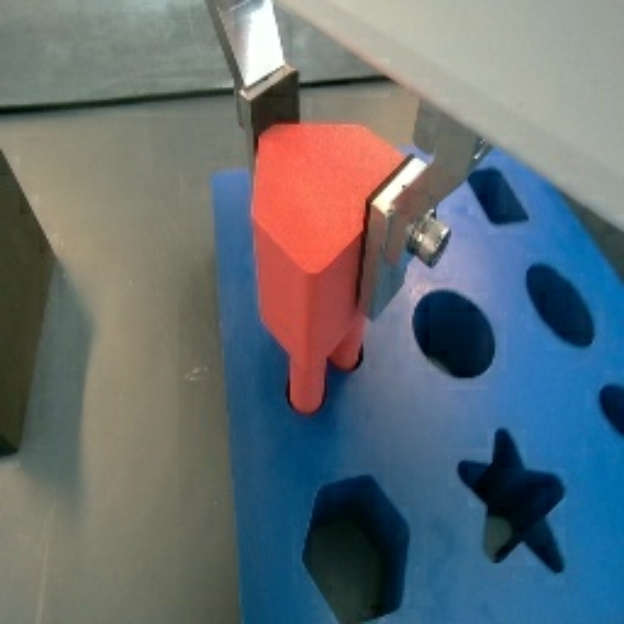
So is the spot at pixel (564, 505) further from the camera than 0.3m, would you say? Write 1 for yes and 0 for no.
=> 0
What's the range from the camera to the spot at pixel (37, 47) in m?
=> 0.360m
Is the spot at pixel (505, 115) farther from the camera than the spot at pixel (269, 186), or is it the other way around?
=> the spot at pixel (269, 186)
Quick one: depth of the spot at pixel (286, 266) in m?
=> 0.118m
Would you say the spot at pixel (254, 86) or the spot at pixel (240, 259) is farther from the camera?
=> the spot at pixel (240, 259)
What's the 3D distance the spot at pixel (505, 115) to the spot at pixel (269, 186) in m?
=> 0.077m
